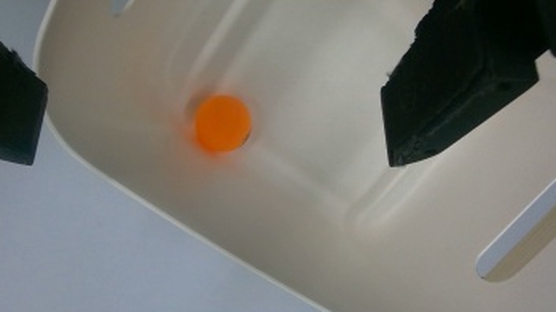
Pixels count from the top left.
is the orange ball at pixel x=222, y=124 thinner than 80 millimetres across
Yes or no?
yes
